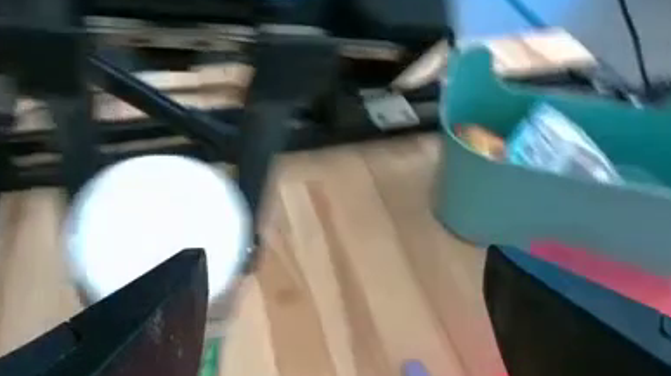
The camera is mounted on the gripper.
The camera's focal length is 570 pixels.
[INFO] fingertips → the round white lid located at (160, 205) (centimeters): 6.6
